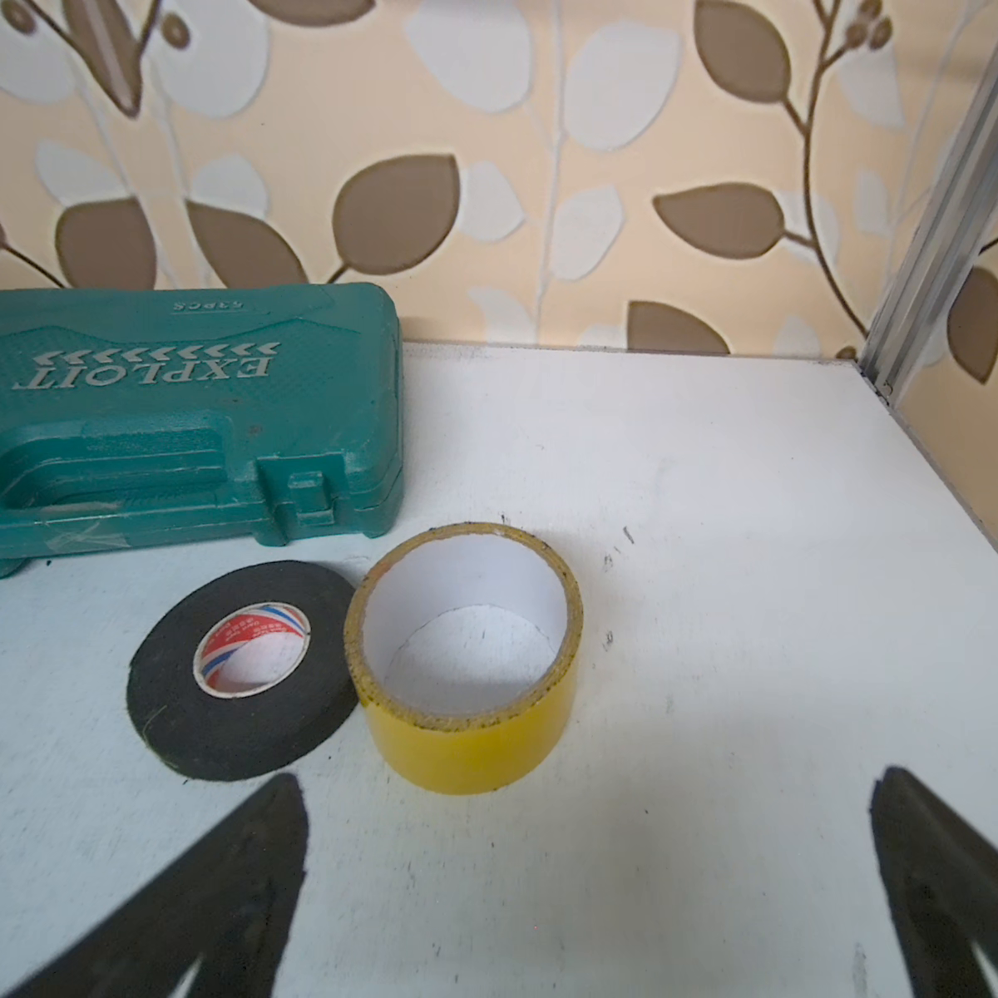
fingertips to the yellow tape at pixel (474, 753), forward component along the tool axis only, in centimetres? 7.6 centimetres
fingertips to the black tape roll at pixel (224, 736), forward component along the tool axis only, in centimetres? 8.6 centimetres
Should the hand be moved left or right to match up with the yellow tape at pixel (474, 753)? left
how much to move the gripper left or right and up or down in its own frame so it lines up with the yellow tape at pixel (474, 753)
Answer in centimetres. left 3.8 centimetres and down 8.0 centimetres
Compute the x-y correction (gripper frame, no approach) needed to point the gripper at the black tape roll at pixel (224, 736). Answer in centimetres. left 13.5 centimetres and down 8.4 centimetres
